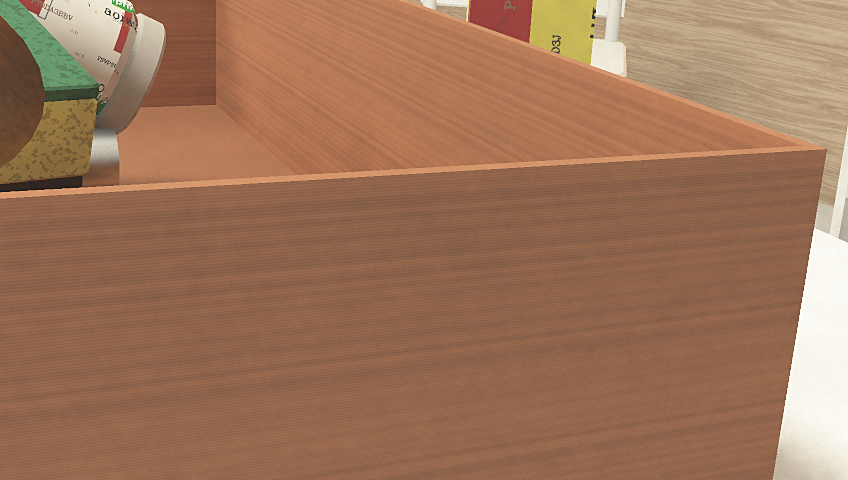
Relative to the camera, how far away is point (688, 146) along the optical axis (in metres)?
0.339

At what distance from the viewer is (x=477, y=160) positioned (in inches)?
18.32

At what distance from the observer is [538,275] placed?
0.892 feet

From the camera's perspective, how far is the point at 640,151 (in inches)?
14.24

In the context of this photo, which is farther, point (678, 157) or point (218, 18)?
point (218, 18)

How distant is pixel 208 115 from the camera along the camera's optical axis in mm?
812

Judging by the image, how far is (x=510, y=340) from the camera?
0.900ft

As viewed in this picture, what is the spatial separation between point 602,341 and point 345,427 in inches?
2.59

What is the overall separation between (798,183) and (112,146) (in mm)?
362

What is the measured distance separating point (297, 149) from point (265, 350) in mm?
436

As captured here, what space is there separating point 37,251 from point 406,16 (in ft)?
1.040

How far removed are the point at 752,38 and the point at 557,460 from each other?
307.5 centimetres

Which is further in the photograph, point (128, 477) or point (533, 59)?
point (533, 59)

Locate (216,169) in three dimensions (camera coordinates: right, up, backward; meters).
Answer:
(-0.118, 0.040, -0.683)

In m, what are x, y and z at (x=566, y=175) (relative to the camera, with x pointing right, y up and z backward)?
(0.032, 0.014, -0.266)

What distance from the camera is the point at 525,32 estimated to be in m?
0.707

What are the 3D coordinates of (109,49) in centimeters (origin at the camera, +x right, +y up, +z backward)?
(-14.6, 8.8, -55.5)

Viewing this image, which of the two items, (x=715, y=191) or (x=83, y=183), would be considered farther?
(x=83, y=183)

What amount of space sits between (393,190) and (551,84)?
6.72 inches

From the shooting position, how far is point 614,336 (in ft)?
0.938

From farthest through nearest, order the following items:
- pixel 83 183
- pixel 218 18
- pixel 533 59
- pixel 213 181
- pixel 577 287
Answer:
1. pixel 218 18
2. pixel 83 183
3. pixel 533 59
4. pixel 577 287
5. pixel 213 181

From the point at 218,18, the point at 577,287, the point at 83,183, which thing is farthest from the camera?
the point at 218,18

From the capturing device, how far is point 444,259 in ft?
0.855
